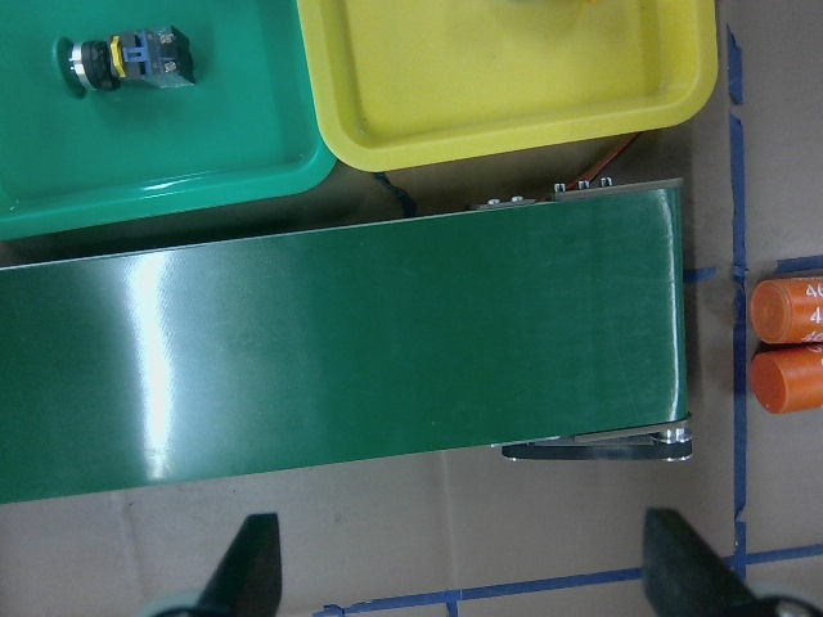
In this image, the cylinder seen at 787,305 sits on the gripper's right.
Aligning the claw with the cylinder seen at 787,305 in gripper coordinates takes 24.6 centimeters right and 3.7 centimeters up.
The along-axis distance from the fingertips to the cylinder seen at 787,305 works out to 25.4 centimeters.
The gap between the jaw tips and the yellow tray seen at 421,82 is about 32.5 centimeters.
